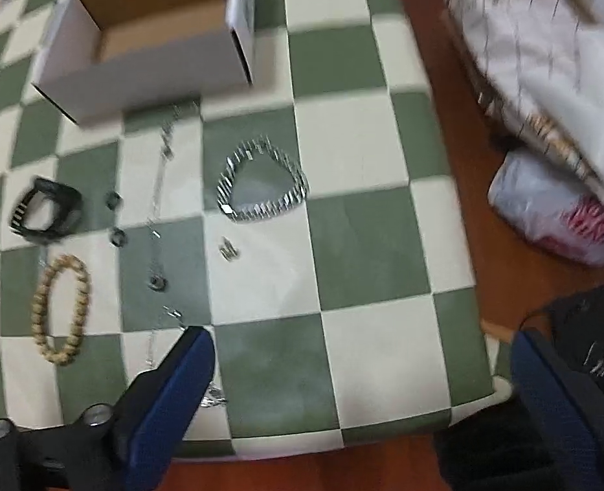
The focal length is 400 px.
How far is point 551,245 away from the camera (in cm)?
60.7

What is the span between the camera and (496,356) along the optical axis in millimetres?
318

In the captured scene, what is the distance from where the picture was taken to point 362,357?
0.832 ft

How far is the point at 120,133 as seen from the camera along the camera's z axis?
0.31 metres

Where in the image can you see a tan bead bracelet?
(62,308)

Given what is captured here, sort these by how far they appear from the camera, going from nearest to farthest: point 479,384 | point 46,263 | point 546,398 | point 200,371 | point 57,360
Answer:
1. point 546,398
2. point 200,371
3. point 479,384
4. point 57,360
5. point 46,263

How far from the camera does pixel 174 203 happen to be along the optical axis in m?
0.29

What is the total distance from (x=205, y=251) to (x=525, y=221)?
570mm

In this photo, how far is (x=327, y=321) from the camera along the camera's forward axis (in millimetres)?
261

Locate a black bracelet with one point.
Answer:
(44, 213)

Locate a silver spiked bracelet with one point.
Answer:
(263, 185)

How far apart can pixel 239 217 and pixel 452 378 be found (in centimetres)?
18.4

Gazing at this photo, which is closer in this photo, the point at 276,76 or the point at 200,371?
the point at 200,371

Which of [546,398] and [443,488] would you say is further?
[443,488]

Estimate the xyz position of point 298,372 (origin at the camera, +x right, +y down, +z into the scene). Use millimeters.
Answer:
(-4, 84, 256)

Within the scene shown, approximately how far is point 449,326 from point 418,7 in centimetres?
89.0

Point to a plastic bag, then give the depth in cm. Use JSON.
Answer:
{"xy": [559, 210], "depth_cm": 55.1}

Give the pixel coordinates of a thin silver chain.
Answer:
(156, 282)

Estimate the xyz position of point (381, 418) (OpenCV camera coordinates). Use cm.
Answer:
(4.9, 11.5, 24.3)

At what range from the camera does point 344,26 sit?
311mm

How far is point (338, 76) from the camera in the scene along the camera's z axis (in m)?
0.30

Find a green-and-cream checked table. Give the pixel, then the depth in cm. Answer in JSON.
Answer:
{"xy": [365, 145], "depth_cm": 28.4}

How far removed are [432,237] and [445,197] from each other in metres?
0.03
